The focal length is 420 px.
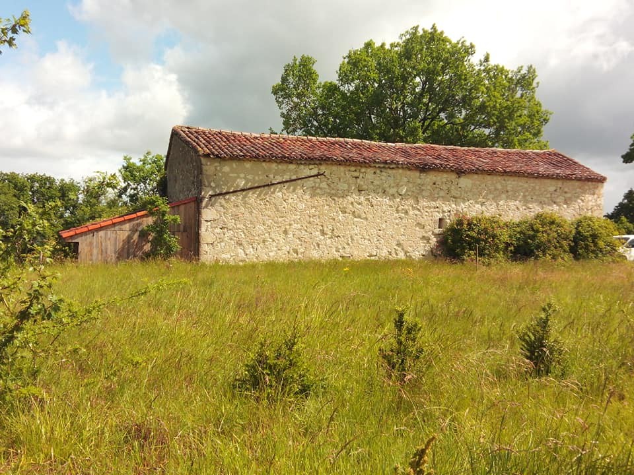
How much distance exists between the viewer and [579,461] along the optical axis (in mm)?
2225

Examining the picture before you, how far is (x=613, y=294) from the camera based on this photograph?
7.68 meters

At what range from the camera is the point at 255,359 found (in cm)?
346

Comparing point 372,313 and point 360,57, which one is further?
point 360,57

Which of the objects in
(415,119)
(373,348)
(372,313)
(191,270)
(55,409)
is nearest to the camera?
(55,409)

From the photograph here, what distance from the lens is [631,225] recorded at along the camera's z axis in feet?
88.5

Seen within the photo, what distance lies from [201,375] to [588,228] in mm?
16056

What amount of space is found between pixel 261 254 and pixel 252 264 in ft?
4.78

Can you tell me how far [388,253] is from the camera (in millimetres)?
14523

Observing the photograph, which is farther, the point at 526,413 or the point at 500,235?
the point at 500,235

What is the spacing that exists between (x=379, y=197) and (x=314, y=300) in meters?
8.67

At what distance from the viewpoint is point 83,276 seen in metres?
8.32

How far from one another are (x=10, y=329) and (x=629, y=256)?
64.3ft

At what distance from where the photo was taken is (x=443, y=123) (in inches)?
997

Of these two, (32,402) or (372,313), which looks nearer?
(32,402)

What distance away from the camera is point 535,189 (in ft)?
52.5

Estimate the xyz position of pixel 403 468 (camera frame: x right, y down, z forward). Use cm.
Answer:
(46, 122, 224)

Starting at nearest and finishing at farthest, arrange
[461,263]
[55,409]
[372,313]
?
[55,409], [372,313], [461,263]

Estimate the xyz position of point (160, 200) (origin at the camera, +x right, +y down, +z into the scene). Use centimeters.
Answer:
(-434, -104, 1181)

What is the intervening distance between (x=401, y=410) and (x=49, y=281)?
8.45 feet

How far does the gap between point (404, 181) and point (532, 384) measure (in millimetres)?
11507

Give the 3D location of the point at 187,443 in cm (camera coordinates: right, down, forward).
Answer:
(-79, 125, 258)

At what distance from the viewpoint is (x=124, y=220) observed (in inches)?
461
